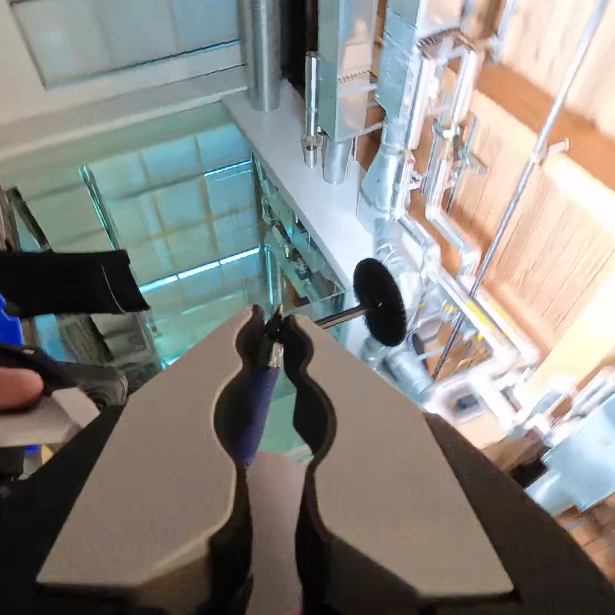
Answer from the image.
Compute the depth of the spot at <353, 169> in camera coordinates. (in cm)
463.3 cm
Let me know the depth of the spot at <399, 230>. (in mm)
3825 mm
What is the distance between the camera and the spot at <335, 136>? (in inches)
159.7 in
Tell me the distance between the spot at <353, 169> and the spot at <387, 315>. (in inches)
111.6 in
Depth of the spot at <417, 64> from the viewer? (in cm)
299.3 cm
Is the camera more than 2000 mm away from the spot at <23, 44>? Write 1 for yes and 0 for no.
1
